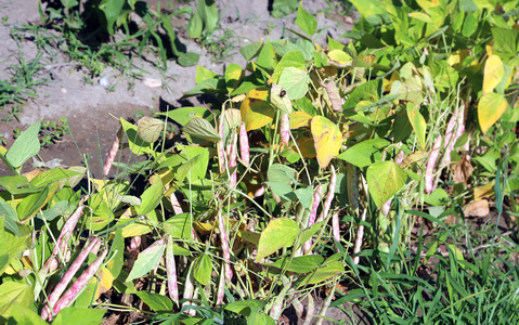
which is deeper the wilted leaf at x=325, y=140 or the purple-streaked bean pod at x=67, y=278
wilted leaf
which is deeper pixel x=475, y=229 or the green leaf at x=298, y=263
pixel x=475, y=229
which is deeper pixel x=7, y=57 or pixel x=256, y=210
pixel x=7, y=57
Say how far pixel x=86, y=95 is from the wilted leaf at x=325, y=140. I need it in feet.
1.9
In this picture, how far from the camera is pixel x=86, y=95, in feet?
4.8
